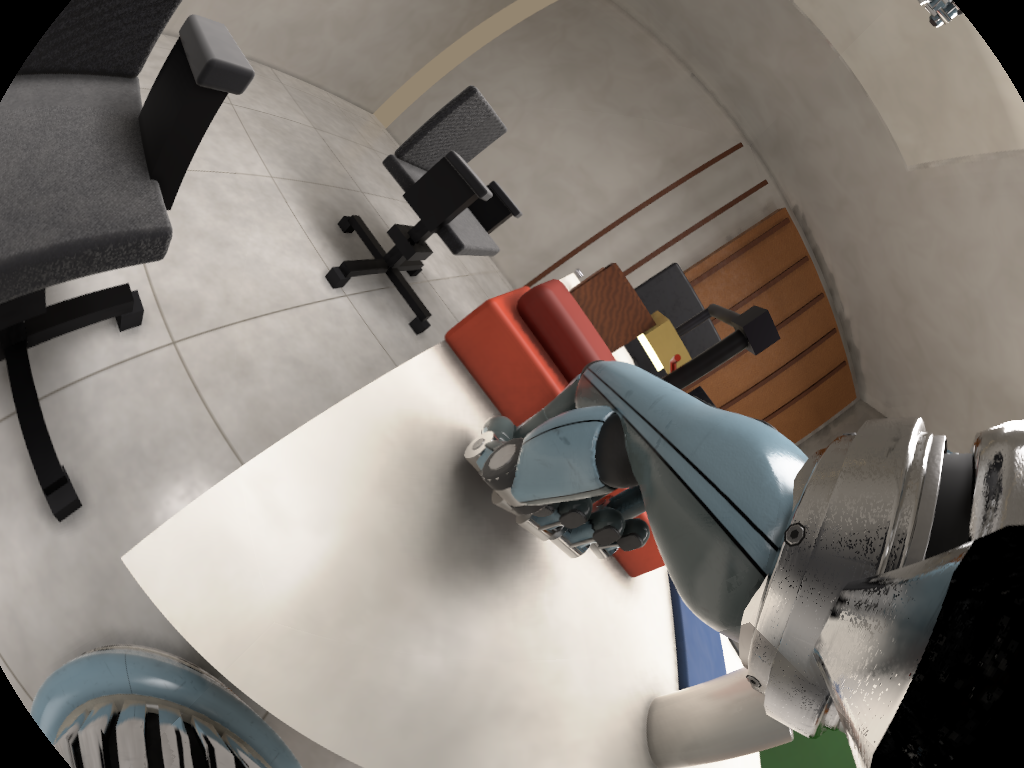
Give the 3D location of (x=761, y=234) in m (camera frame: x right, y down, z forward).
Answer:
(2.507, -1.502, 2.697)

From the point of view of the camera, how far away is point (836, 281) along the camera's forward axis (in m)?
2.56

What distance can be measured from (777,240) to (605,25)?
306.4 cm

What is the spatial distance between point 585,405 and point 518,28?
479.0 centimetres

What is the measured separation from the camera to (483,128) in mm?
1318

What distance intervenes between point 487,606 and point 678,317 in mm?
2056

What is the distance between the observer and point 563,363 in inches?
9.38

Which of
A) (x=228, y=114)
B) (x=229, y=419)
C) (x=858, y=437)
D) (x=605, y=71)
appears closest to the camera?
(x=858, y=437)

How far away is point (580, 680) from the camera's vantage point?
0.14 m

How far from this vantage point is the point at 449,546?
13.8cm

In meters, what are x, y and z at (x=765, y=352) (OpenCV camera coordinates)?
(2.702, -0.336, 3.073)

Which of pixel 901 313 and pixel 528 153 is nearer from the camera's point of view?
pixel 901 313

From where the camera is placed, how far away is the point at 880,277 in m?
1.78

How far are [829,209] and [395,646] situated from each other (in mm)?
3941

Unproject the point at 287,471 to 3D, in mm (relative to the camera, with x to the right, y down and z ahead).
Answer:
(-73, 29, 96)

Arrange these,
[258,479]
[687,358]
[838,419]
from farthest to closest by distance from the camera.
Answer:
[838,419] > [687,358] > [258,479]

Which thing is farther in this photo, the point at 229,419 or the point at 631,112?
the point at 631,112

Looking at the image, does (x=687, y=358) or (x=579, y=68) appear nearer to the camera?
(x=687, y=358)

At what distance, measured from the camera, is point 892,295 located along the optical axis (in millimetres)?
1710

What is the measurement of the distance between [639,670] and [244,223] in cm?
161.5

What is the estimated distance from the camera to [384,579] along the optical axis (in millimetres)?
104

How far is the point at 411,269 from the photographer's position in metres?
1.82

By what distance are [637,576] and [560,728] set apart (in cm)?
20.0
